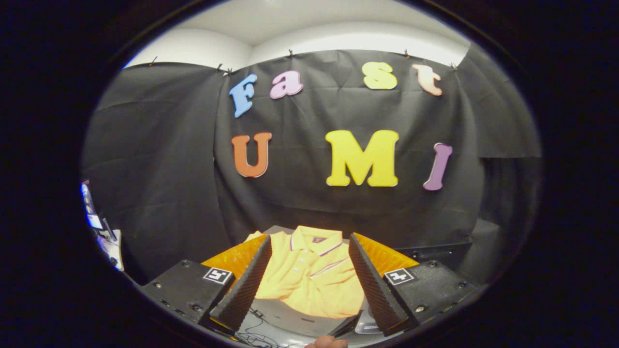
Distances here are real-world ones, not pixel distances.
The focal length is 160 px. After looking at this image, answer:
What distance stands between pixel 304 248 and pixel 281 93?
905 mm

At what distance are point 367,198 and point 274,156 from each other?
1.857 ft

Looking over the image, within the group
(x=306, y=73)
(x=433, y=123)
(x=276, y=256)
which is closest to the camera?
(x=276, y=256)

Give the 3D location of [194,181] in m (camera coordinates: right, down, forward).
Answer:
(-0.777, 0.035, 0.787)

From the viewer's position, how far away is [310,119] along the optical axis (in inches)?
30.39

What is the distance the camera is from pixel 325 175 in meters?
0.797

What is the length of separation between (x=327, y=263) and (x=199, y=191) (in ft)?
3.102

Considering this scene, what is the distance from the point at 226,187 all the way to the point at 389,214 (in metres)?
1.078

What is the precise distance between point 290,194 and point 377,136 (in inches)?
22.96

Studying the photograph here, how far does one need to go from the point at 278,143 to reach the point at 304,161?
0.193 m

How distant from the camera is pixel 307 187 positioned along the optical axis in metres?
0.838

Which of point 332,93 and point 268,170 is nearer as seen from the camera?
point 332,93

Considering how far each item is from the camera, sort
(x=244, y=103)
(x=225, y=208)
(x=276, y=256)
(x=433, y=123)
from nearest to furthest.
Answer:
1. (x=276, y=256)
2. (x=433, y=123)
3. (x=244, y=103)
4. (x=225, y=208)

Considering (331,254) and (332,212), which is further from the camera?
(332,212)

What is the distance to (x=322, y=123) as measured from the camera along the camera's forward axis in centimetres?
75.9

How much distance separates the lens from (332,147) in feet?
2.496

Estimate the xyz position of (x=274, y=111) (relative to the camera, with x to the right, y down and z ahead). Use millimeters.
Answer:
(-230, -443, 823)

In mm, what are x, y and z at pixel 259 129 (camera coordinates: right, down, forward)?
(-327, -330, 863)

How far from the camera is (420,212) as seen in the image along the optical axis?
0.679m

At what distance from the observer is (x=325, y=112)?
742mm

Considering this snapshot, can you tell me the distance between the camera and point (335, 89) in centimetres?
70.6

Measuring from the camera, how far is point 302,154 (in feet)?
2.674
